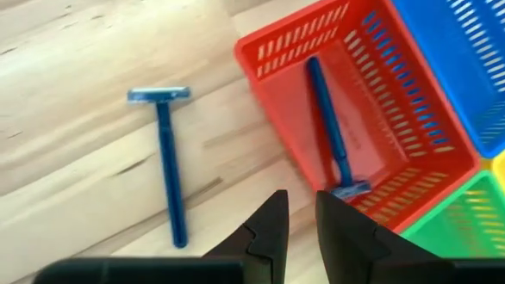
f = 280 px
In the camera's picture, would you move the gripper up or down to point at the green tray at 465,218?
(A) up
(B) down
(B) down

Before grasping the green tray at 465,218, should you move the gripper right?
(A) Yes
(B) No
(A) Yes

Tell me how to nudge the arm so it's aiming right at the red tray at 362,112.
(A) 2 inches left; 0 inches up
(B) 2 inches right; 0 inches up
(B) 2 inches right; 0 inches up

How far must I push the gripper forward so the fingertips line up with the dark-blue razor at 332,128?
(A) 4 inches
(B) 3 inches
(A) 4 inches

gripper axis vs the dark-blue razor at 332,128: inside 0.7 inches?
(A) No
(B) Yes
(A) No

